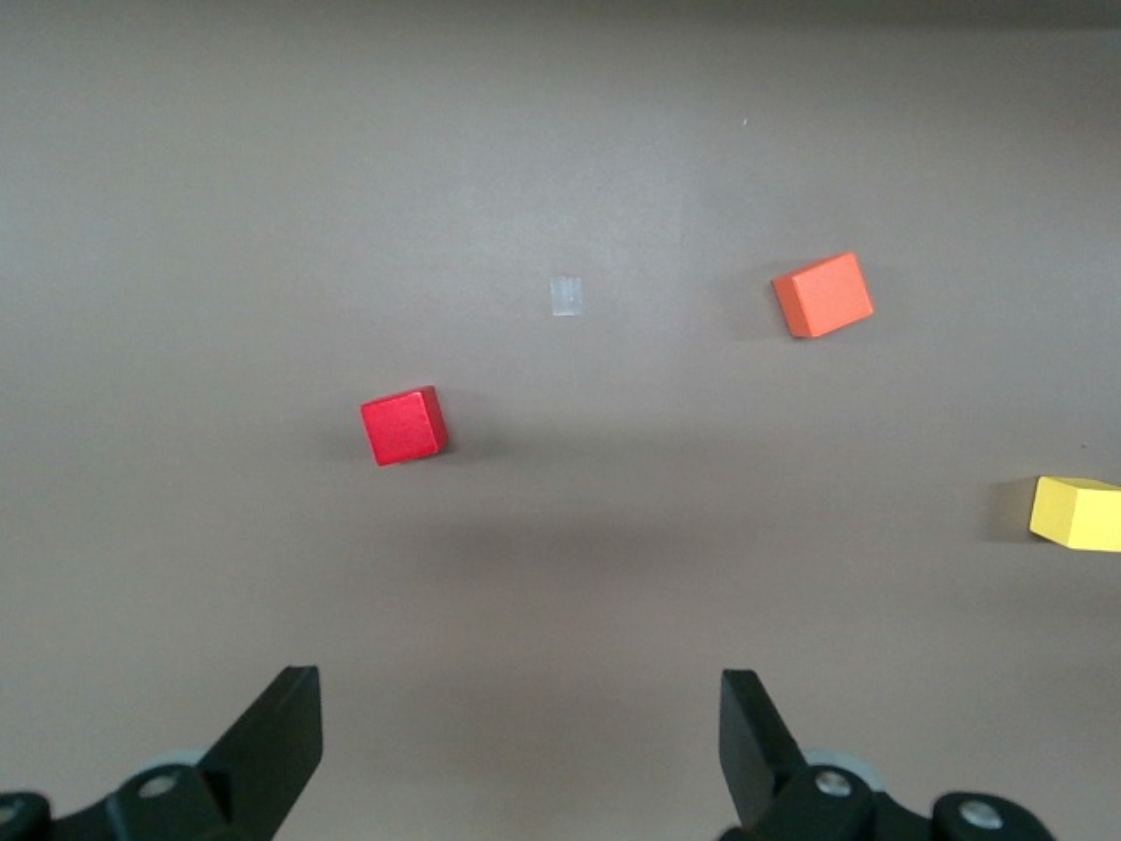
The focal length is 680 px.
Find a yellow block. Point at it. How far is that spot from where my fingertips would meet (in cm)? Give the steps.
Where the fingertips would meet: pixel (523, 684), depth ≈ 16.4 cm
Yellow block: pixel (1076, 512), depth ≈ 52.5 cm
Forward = object depth − fingertip depth = 52.5 − 16.4 = 36.1 cm
Right of the fingertips ≈ 40.8 cm
Down from the fingertips ≈ 0.4 cm
Distance = √(forward² + right² + down²) = √(36.1² + 40.8² + 0.4²) = 54.5 cm
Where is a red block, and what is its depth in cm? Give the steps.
Pixel: (407, 430)
Edges: (369, 436), (442, 417)
Size in pixels = √((442 − 369)² + (436 − 417)²) = 75 px
Real size ≈ 5.7 cm
Depth = focal length × real size ÷ size in pixels = 680 × 5.7 ÷ 75 = 51.7 cm
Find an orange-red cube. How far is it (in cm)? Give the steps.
Pixel: (824, 296)
Edges: (812, 265), (835, 328)
Size in pixels = √((835 − 812)² + (328 − 265)²) = 67 px
Real size ≈ 5.0 cm
Depth = focal length × real size ÷ size in pixels = 680 × 5.0 ÷ 67 = 50.7 cm
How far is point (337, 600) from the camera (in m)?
0.586
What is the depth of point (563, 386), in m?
0.560
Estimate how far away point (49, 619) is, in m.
0.586
